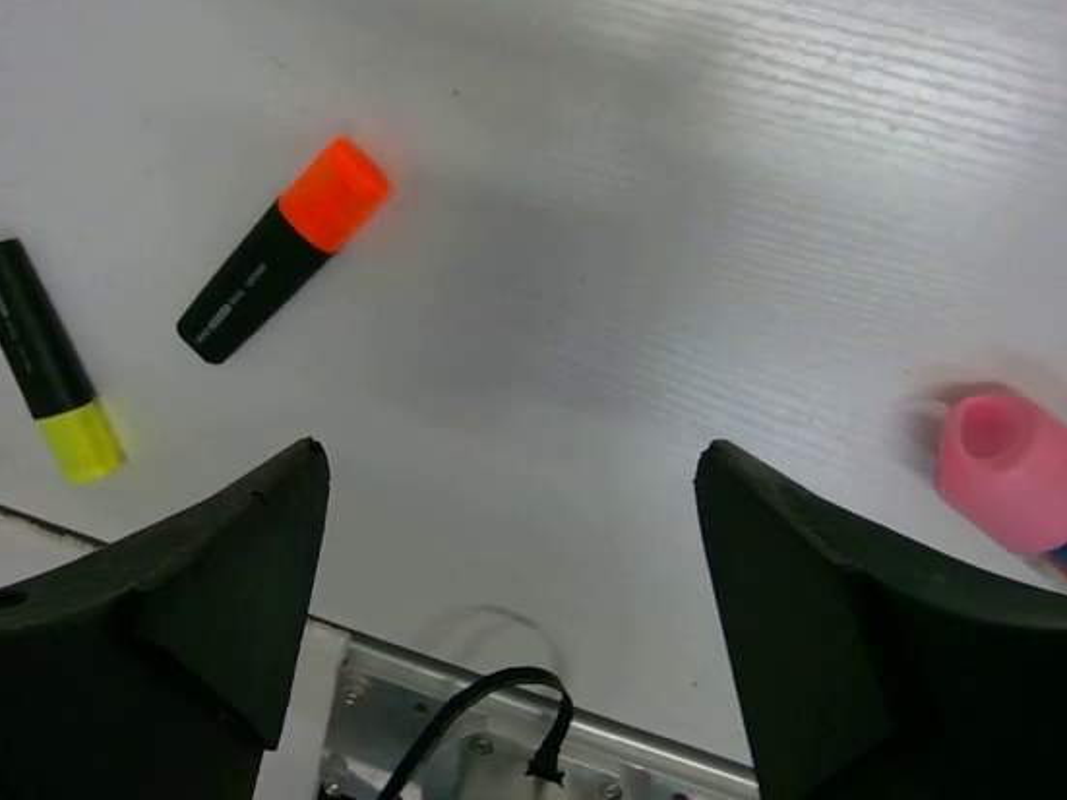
Q: Of the two sideways gaps around the yellow-capped highlighter @ (49,372), is the gap to the left border the larger one?
(1) yes
(2) no
A: 2
Q: Nudging the yellow-capped highlighter @ (49,372) so it sits further from the image's vertical centre line means moving it which way, left or right?
(1) left
(2) right
A: 1
